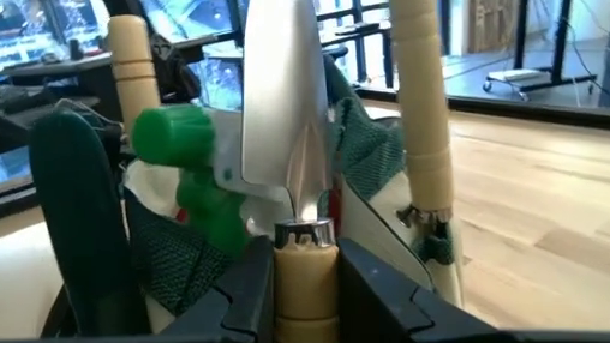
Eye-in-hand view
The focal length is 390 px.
* **Aim at the trowel at <288, 149> image vertical direction:** up
* **sideways alignment to the trowel at <288, 149>:** left 0.006 meters
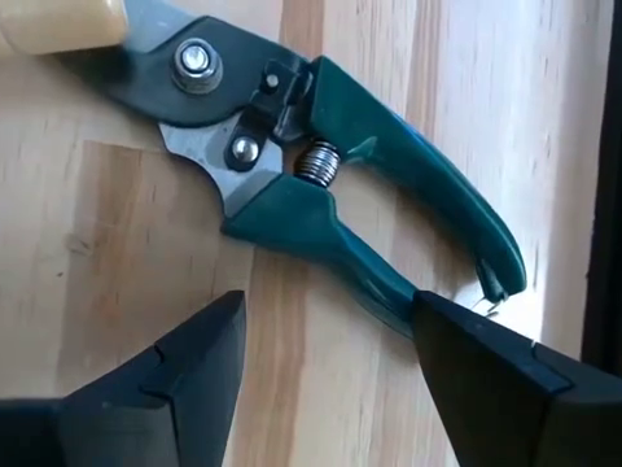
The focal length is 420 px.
* **Aim at the wooden handle at <17, 21> image vertical direction:** up
* **sideways alignment to the wooden handle at <17, 21>:** left 0.061 meters
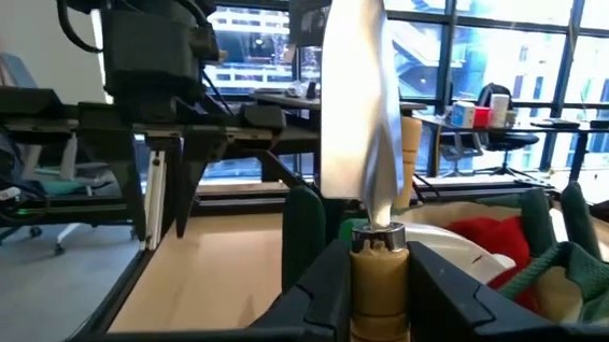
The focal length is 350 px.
* **Aim at the trowel at <364, 118> image vertical direction:** up
* **sideways alignment to the trowel at <364, 118>:** left 0.006 meters
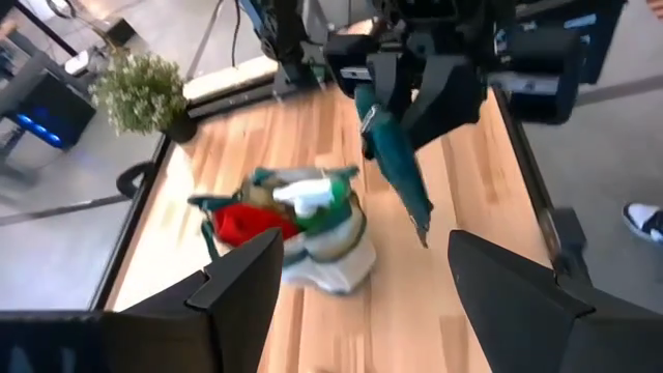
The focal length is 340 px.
* **sideways alignment to the white-and-green spray bottle at <311, 194>:** left 0.036 meters
